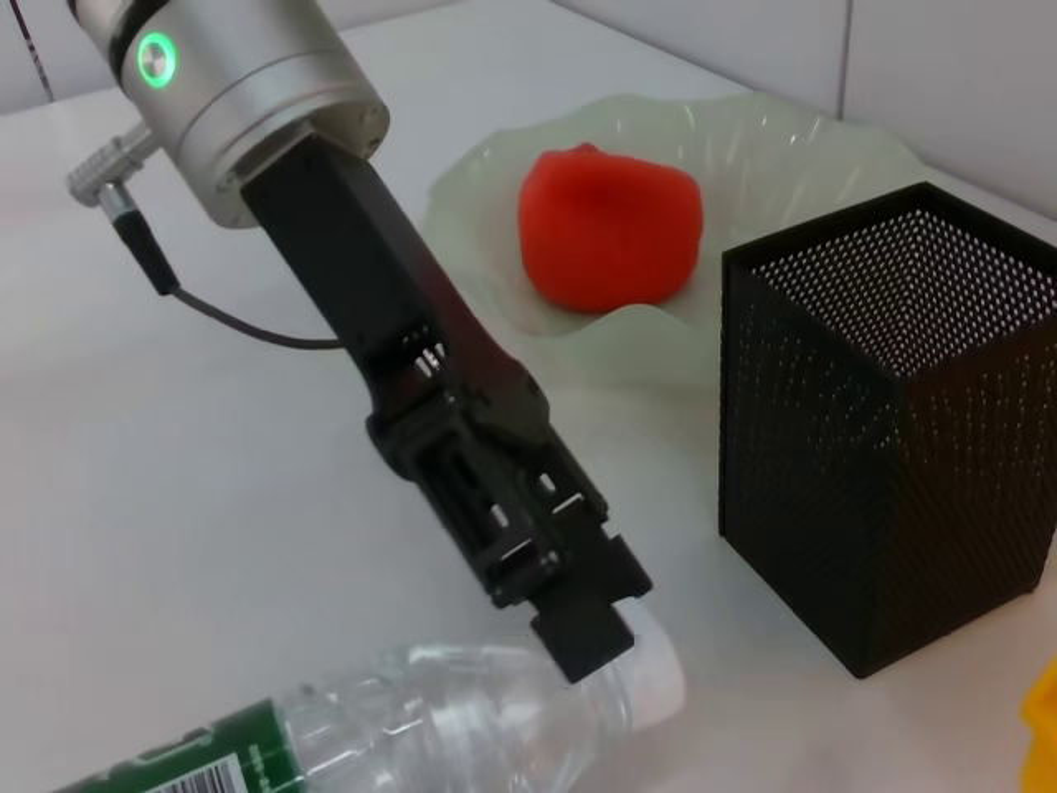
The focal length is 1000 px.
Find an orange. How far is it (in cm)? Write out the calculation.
Pixel: (611, 223)
Endpoints: (519, 229), (702, 229)
Size in pixels = 702 - 519 = 183 px
True size ≈ 8.2 cm
Depth = focal length · true size / size in pixels = 1000 · 8.2 / 183 = 44.8 cm
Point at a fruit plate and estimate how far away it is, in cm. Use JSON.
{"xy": [777, 132], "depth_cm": 50.0}
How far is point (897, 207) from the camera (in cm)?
29.6
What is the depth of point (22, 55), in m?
0.747
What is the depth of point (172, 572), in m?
0.352
